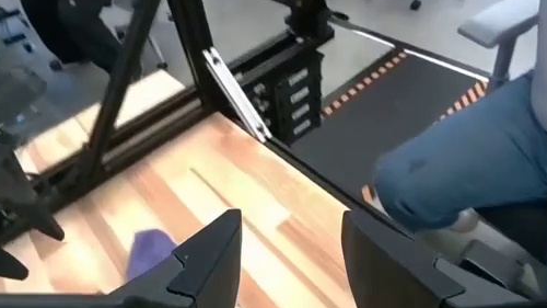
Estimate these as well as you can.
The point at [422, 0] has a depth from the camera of 2409mm.
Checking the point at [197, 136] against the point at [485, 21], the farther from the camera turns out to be the point at [485, 21].
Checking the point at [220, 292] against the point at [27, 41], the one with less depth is the point at [220, 292].
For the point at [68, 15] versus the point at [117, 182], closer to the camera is the point at [117, 182].
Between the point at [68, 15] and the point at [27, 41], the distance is 1156mm.
